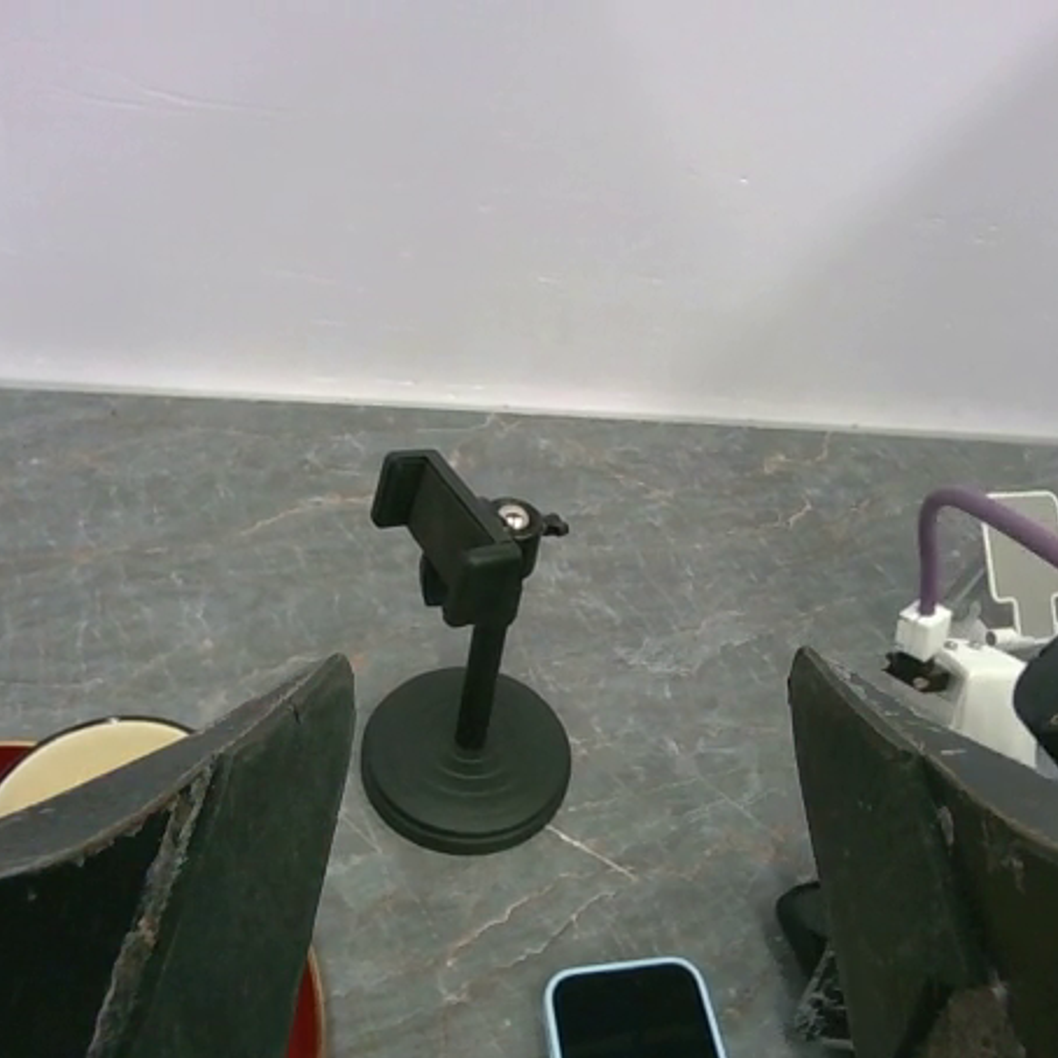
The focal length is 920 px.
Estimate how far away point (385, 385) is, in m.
0.741
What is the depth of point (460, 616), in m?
0.347
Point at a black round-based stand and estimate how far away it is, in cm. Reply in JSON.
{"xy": [453, 798], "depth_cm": 45.7}
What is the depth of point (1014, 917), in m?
0.074
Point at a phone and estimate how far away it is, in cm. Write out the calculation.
Pixel: (632, 1035)
Edge pixels: (550, 1054), (719, 1035)
Size in the image = √((719 − 550)² + (1054 − 1035)²) = 170 px
Physical size ≈ 7.6 cm
Depth = focal length × physical size / size in the image = 920 × 7.6 / 170 = 41.1 cm
